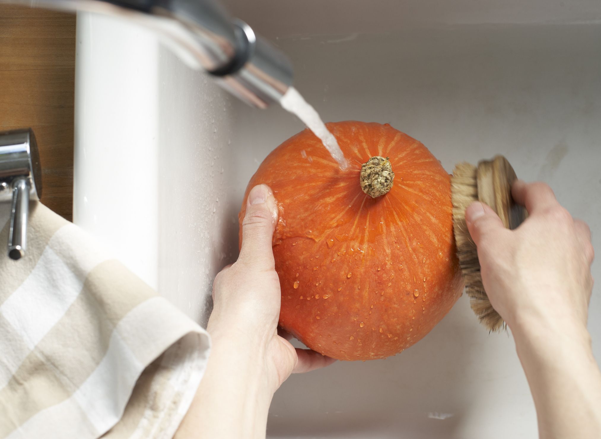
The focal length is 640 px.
[request] How far into the scene is the spot at pixel [378, 169], counting from the camera?
[reply] About 0.440 metres.
[request] Report the depth value at the scrub brush at [502, 203].
[reply] Roughly 0.502 metres from the viewpoint.
[request] In this image, which is closer: the spot at pixel [130, 310] or the spot at pixel [501, 48]?
[reply] The closer one is the spot at pixel [130, 310].
[request] Let me know the depth of the orange pumpkin at [361, 242].
[reply] Looks like 0.459 metres.
[request] Range to the spot at pixel [559, 335]?
[reply] About 0.432 metres.
[request] how far away is the spot at pixel [130, 310] from the orange pumpkin at [361, 242]
[reply] They're about 0.166 metres apart.
